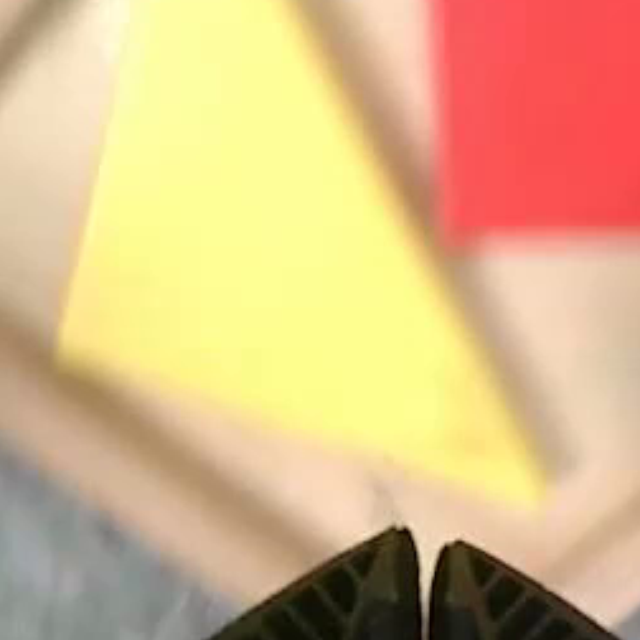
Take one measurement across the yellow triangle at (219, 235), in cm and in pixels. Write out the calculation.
True size ≈ 5.1 cm
Edges: (61, 320), (374, 152)
Size in pixels = √((374 - 61)² + (320 - 152)²) = 355 px
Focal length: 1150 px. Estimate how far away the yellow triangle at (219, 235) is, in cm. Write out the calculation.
Depth = focal length × true size / size in pixels = 1150 × 5.1 / 355 = 16.5 cm
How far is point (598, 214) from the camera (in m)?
0.153
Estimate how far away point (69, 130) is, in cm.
15.2
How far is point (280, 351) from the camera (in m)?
0.161
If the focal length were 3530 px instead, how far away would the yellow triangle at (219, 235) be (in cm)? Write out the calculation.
Depth = focal length × true size / size in pixels = 3530 × 5.1 / 355 = 50.7 cm
